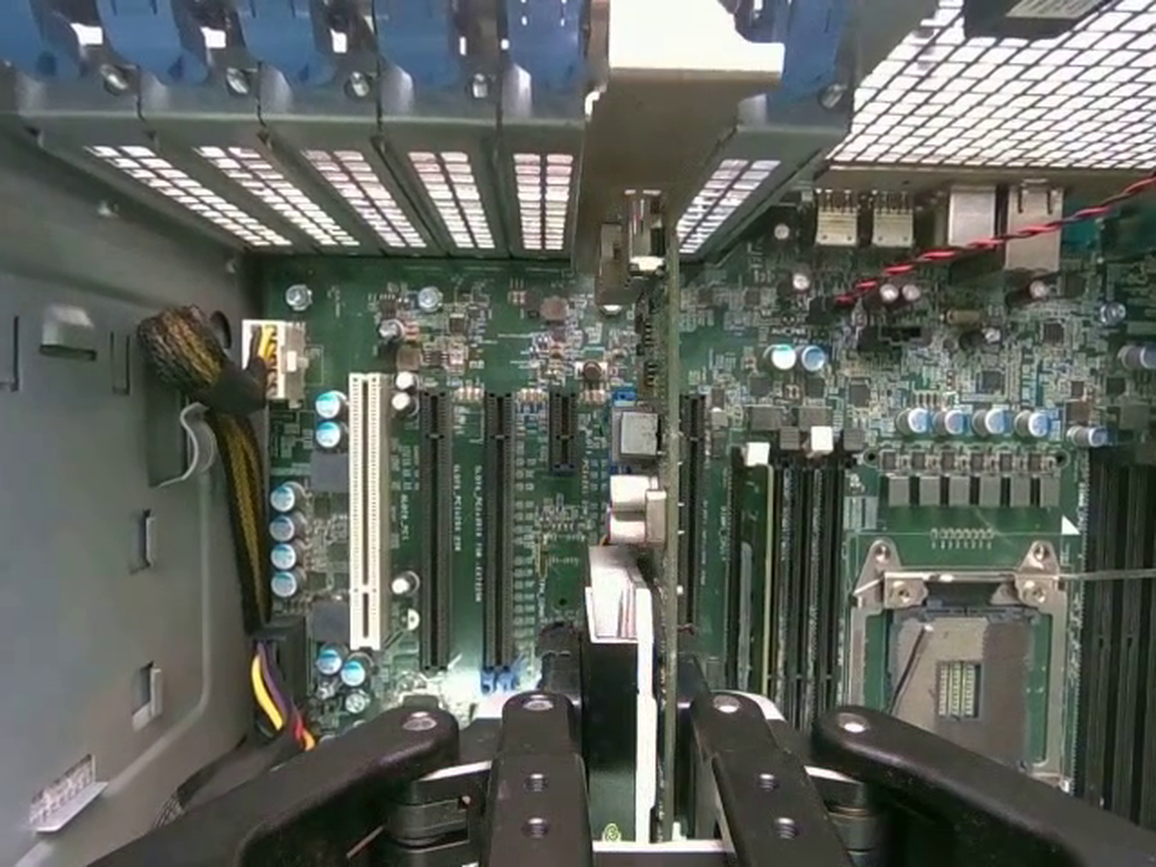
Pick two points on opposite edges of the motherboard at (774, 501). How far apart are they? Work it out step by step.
True size: about 27.5 cm
Endpoints: (271, 490), (1102, 509)
Apparent size = sqrt((1102 - 271)^2 + (509 - 490)^2) = 831 px
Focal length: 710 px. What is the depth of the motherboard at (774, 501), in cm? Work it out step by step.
Depth = focal length * true size / apparent size = 710 * 27.5 / 831 = 23.5 cm
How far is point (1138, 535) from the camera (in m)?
0.241
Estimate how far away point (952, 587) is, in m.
0.239
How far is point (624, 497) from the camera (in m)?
0.135
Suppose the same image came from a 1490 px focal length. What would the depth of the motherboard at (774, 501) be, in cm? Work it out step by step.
Depth = focal length * true size / apparent size = 1490 * 27.5 / 831 = 49.3 cm
